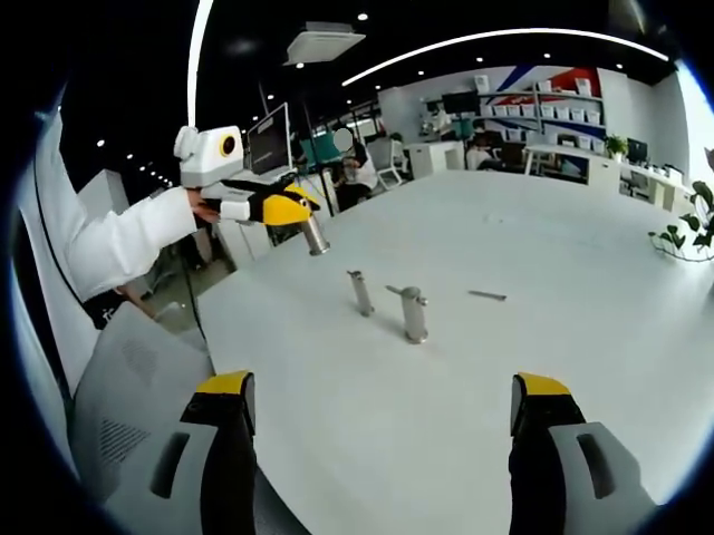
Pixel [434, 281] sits 33.6 centimetres from the camera.
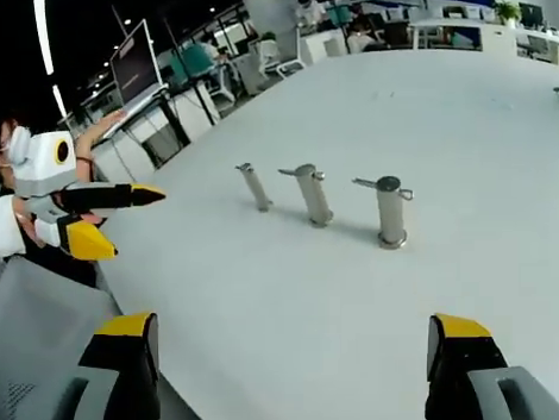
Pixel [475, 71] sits 43.5 centimetres from the camera.
